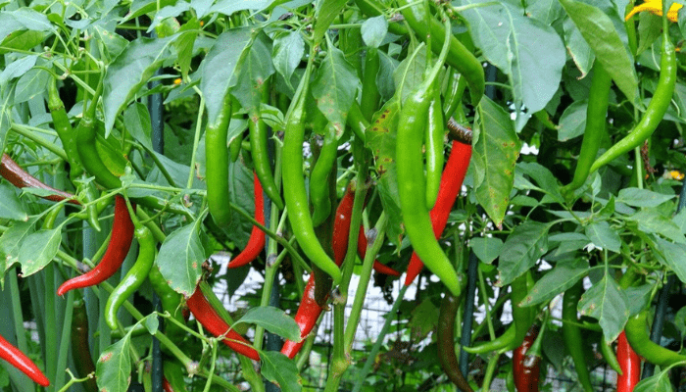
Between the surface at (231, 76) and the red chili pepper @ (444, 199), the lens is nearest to the surface at (231, 76).
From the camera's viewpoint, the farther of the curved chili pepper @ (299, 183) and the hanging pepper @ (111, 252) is the hanging pepper.
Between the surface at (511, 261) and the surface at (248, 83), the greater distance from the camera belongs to the surface at (511, 261).
